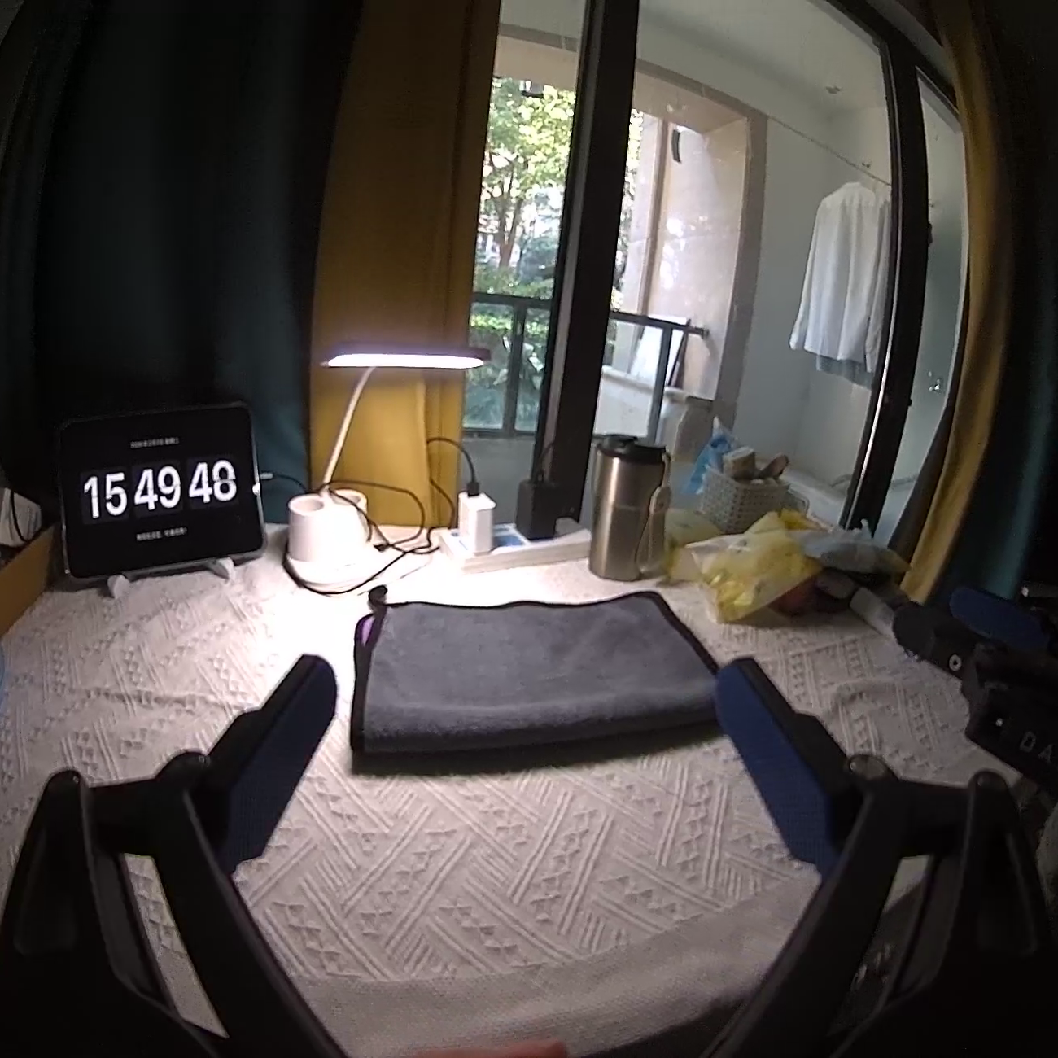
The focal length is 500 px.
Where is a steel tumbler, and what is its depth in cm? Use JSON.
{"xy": [628, 509], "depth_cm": 55.1}
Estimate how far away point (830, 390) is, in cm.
218.4
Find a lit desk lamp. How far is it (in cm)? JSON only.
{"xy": [331, 530], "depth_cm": 52.2}
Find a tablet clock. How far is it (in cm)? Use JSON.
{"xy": [160, 489], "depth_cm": 44.9}
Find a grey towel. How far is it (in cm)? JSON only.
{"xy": [535, 672], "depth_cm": 40.4}
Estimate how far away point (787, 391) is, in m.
2.338
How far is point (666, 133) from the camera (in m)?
2.005
